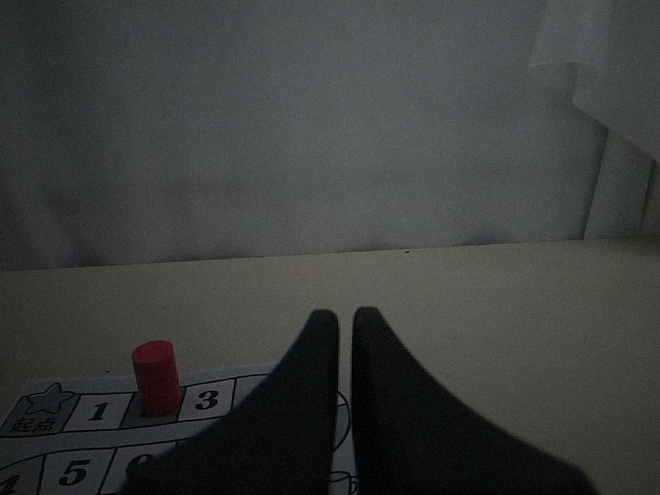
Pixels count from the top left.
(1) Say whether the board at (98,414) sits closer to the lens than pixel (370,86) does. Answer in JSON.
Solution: {"answer": true}
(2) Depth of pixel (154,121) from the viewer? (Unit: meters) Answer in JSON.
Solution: {"answer_m": 0.649}
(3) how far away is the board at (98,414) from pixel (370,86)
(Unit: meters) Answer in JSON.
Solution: {"answer_m": 0.472}
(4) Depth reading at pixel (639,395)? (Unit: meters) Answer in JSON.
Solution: {"answer_m": 0.441}
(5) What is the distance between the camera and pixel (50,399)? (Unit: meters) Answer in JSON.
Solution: {"answer_m": 0.462}
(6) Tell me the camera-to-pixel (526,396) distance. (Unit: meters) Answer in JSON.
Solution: {"answer_m": 0.445}
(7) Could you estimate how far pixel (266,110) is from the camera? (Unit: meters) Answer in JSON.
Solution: {"answer_m": 0.653}
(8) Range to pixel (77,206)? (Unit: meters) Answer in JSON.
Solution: {"answer_m": 0.689}
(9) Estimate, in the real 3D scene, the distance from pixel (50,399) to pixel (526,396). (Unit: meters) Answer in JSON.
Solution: {"answer_m": 0.423}
